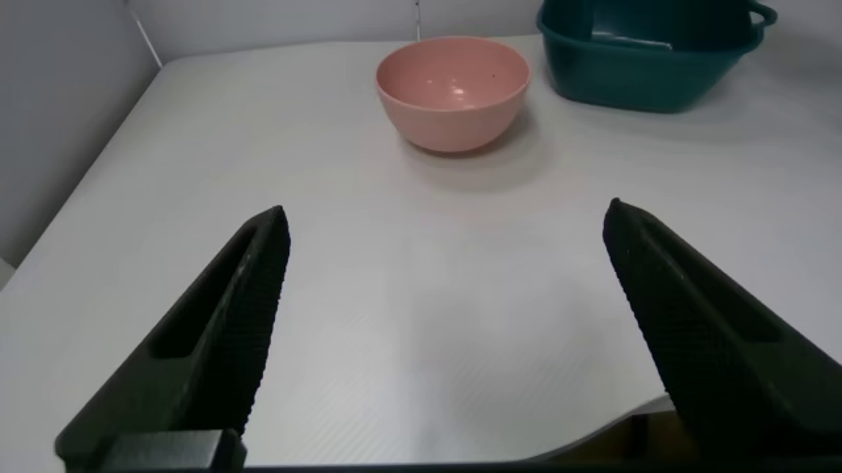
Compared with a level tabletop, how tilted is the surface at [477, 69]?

70°

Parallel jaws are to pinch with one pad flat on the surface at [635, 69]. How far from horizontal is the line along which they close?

17°

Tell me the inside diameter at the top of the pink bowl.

14.0 cm

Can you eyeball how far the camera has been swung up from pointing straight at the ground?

43°

